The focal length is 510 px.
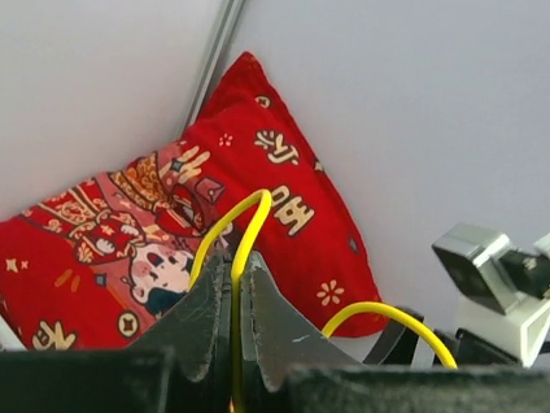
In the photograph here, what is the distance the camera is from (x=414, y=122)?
2.505 ft

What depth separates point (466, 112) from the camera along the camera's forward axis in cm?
72.4

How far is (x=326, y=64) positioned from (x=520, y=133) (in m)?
0.30

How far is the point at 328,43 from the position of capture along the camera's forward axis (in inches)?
31.81

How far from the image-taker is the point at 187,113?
0.97 meters

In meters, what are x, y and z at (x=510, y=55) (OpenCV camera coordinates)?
(0.307, -0.198, 0.682)

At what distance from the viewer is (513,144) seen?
0.70 metres

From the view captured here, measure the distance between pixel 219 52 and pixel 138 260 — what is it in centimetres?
41.1

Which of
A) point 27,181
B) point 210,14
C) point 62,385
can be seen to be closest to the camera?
point 62,385

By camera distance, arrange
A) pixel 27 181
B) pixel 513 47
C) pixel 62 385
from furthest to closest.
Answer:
1. pixel 27 181
2. pixel 513 47
3. pixel 62 385

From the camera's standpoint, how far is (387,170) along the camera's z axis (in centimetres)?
80.1

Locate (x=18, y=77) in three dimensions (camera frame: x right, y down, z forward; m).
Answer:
(-0.337, -0.170, 0.636)

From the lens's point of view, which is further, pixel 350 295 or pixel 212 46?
pixel 212 46

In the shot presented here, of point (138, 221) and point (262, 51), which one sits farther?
point (262, 51)

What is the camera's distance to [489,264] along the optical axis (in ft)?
0.89

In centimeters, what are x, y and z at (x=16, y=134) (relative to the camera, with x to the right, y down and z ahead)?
(-36.6, -10.2, 68.5)

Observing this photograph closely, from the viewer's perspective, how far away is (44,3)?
1.987 ft

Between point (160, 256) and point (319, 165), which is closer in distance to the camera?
point (160, 256)

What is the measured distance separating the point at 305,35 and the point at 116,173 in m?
0.40

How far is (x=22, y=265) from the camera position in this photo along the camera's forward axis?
2.227ft

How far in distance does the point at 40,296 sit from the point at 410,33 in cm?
63.5

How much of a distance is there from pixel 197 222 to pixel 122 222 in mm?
121

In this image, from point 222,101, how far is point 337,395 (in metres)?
0.89
